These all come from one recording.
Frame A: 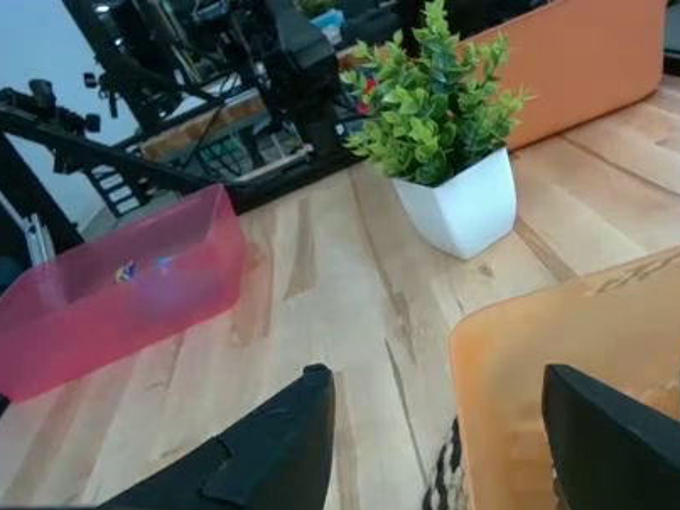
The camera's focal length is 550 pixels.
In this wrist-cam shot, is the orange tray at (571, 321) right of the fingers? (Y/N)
Y
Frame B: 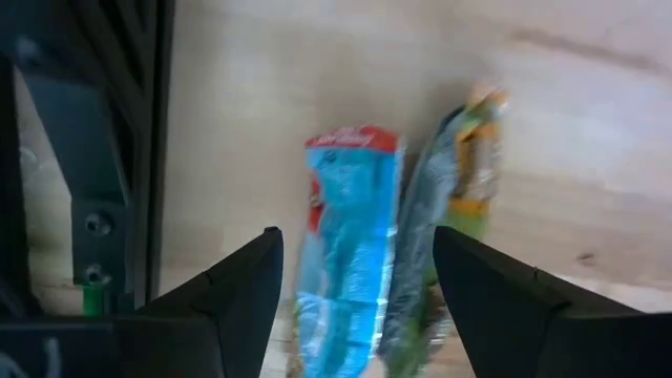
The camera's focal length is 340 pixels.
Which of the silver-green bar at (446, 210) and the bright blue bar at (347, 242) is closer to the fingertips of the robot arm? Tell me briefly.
Closer one's the bright blue bar.
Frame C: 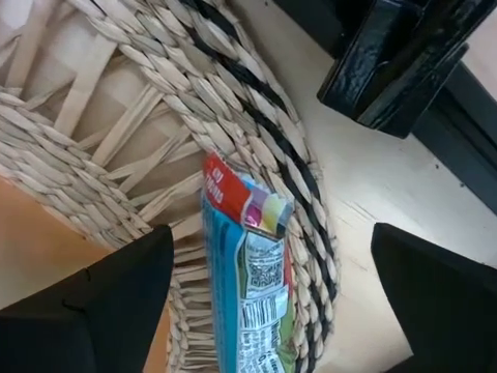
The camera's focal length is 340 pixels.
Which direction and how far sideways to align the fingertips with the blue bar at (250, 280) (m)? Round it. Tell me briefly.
For the blue bar at (250, 280): 0.01 m to the left.
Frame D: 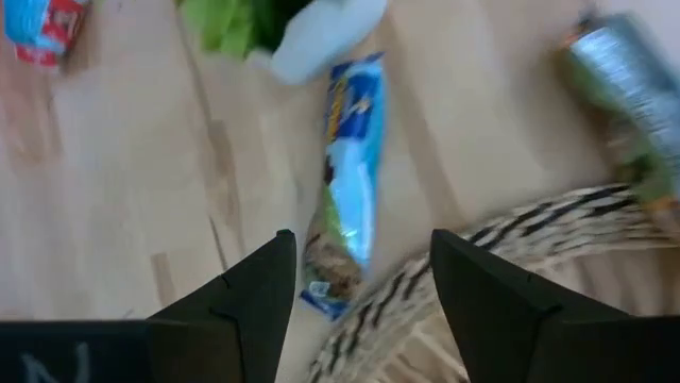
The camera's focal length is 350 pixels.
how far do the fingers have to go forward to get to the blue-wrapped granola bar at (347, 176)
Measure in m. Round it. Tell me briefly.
The blue-wrapped granola bar at (347, 176) is 0.05 m ahead.
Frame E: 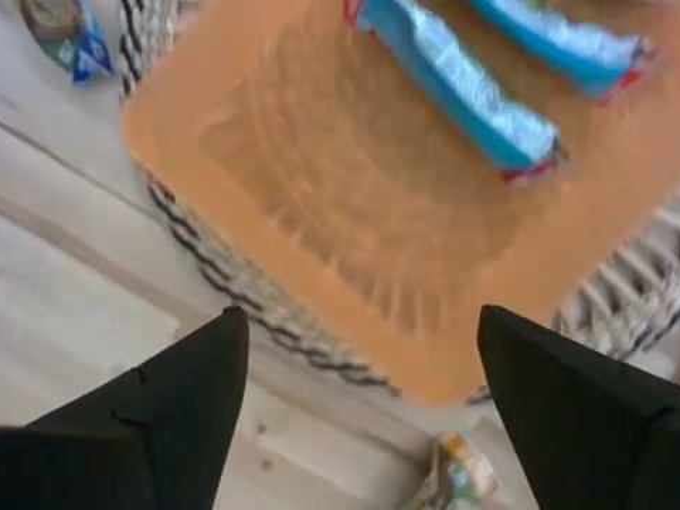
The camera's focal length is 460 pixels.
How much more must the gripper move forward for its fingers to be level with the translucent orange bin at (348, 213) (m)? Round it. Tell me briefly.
The translucent orange bin at (348, 213): 0.15 m.
